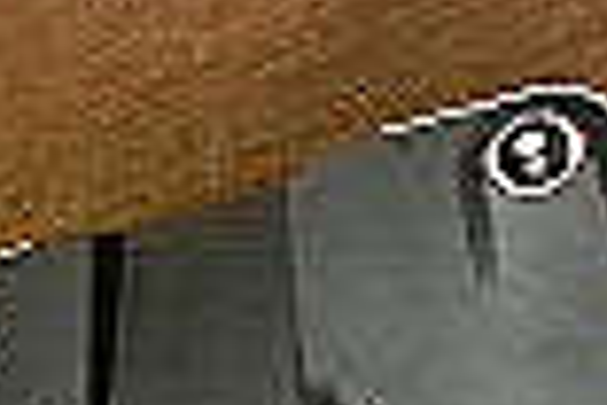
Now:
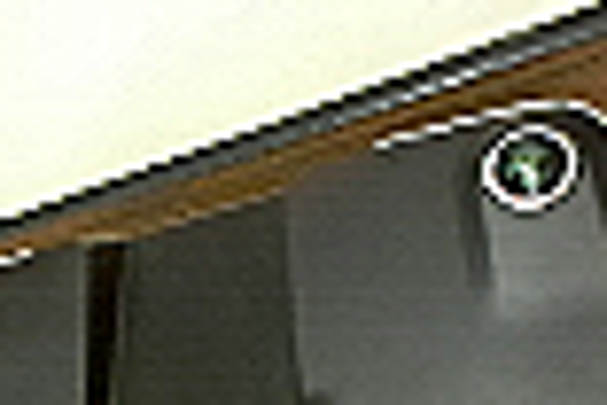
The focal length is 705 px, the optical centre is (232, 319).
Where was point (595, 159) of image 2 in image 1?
[597, 142]
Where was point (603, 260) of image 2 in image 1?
[606, 244]
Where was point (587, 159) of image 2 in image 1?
[589, 142]
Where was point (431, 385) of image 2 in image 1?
[435, 374]
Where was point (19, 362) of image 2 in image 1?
[20, 353]
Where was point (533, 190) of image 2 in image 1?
[536, 175]
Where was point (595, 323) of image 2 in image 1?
[600, 310]
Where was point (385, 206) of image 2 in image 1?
[387, 193]
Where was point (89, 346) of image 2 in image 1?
[90, 337]
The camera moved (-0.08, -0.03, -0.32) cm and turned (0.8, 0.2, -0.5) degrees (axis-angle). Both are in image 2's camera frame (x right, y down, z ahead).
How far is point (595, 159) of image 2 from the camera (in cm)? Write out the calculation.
Match in image 1: (597, 142)
Lens distortion: small
Without the rotation = (597, 142) rotated by (-0.8, -0.2, 0.5) degrees = (594, 156)
Disparity in y = 156 − 159 = -3 px, too small to triangulate
Depth by eye ≈ 44.4 cm
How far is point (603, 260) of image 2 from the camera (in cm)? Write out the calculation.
Match in image 1: (606, 244)
Lens distortion: small
Without the rotation = (606, 244) rotated by (-0.8, -0.2, 0.5) degrees = (603, 257)
Disparity in y = 257 − 260 = -3 px, too small to triangulate
Depth by eye ≈ 43.0 cm
